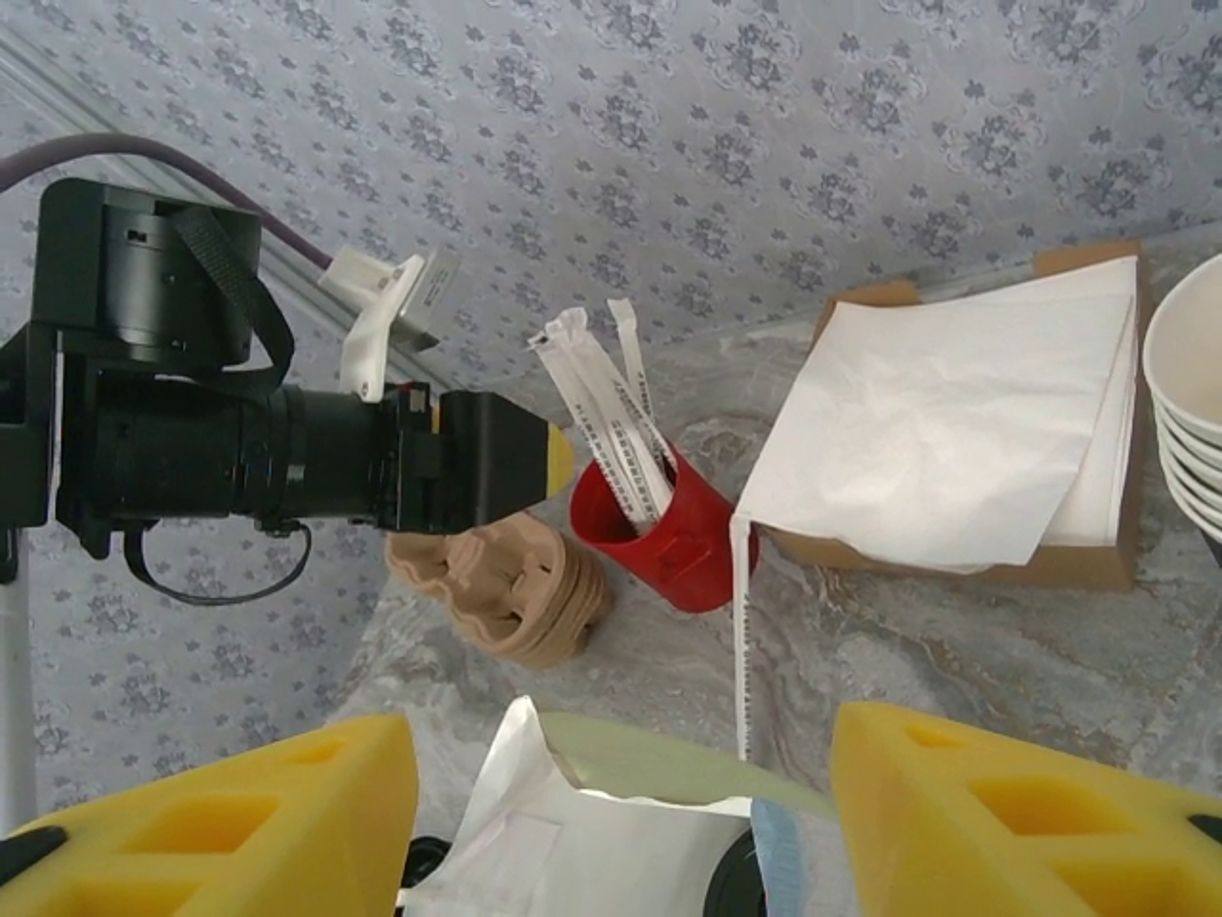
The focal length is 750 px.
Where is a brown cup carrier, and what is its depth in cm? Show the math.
Pixel: (554, 583)
Endpoints: (459, 632), (535, 520)
Apparent size = √((535 - 459)² + (632 - 520)²) = 135 px
Physical size ≈ 10.5 cm
Distance from the camera = focal length · physical size / apparent size = 750 · 10.5 / 135 = 58.3 cm
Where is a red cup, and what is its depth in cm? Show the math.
Pixel: (680, 554)
Endpoints: (630, 572), (699, 476)
Apparent size = √((699 - 630)² + (572 - 476)²) = 118 px
Physical size ≈ 8.3 cm
Distance from the camera = focal length · physical size / apparent size = 750 · 8.3 / 118 = 52.8 cm
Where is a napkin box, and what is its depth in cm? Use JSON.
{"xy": [1104, 568], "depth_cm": 39.0}
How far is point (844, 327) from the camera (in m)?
0.573
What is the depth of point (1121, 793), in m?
0.066
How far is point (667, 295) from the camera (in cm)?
73.7
